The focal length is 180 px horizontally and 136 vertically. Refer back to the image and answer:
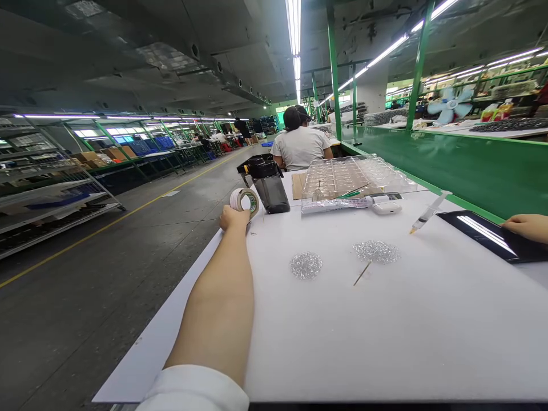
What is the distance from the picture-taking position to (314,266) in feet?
0.929

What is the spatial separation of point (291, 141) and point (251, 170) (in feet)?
3.243

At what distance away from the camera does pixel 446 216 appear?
12.78 inches

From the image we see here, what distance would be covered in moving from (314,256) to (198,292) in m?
0.179

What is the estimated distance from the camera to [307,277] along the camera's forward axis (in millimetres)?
268

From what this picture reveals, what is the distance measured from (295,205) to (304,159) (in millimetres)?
898

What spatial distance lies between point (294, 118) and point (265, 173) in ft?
3.566

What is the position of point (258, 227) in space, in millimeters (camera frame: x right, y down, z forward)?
(-36, 72, 447)

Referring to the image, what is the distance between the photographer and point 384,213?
370 mm

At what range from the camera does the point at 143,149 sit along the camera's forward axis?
20.947 feet

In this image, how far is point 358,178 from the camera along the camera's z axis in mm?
599

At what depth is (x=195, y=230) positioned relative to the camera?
210.5 centimetres

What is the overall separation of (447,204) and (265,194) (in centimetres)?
44.2

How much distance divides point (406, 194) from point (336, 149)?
4.731ft

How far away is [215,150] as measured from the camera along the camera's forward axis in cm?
753.7

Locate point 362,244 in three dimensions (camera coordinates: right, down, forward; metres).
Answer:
(0.159, 0.093, 0.304)

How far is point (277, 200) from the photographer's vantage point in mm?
509

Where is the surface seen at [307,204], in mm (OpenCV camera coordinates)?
(86, -4, 444)
